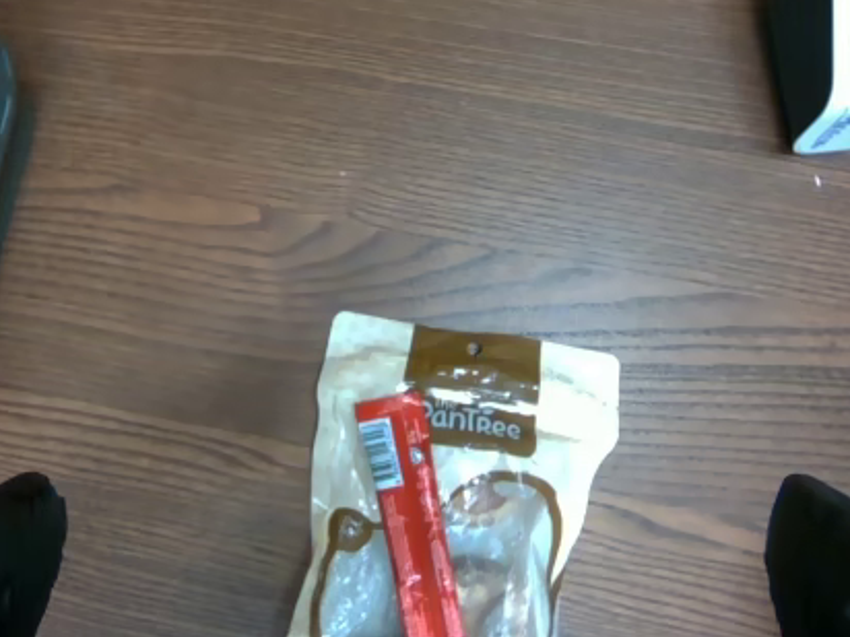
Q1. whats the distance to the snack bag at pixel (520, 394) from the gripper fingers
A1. approximately 10.0 in

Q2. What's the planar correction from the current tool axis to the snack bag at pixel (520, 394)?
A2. right by 2.3 in and down by 5.2 in

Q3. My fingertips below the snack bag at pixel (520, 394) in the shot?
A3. yes

